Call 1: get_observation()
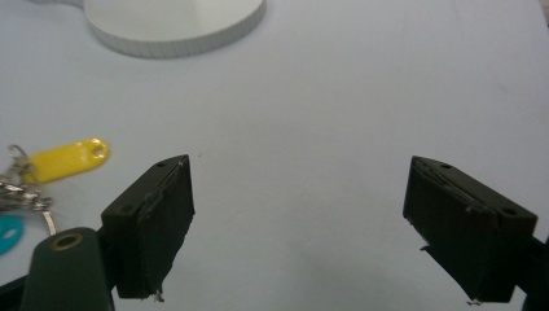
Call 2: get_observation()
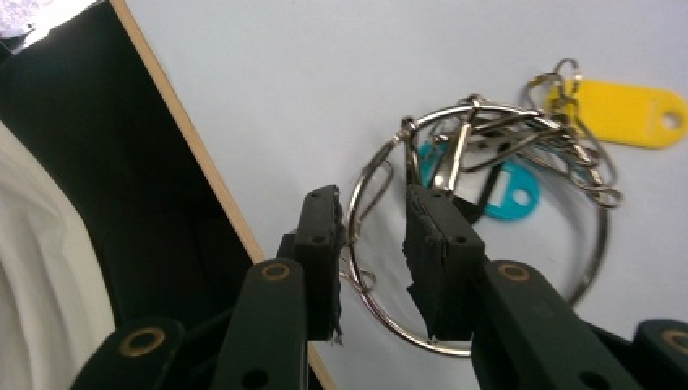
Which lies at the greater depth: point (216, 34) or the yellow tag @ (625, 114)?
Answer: Point (216, 34).
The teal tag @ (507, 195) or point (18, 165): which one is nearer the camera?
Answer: The teal tag @ (507, 195).
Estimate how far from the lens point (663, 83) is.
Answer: 13.2 centimeters.
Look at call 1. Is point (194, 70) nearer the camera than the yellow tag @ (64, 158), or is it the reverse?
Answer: The yellow tag @ (64, 158).
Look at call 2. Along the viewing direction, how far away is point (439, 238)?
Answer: 7.7 centimeters.
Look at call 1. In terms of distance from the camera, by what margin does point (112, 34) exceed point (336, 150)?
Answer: 5.3 centimeters.
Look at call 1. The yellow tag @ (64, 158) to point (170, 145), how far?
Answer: 6.3 centimeters.
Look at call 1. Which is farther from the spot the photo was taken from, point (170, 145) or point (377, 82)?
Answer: Point (377, 82).
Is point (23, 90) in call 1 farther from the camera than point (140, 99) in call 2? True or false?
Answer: False.
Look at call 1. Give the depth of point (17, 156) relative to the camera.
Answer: 17.5 centimeters.
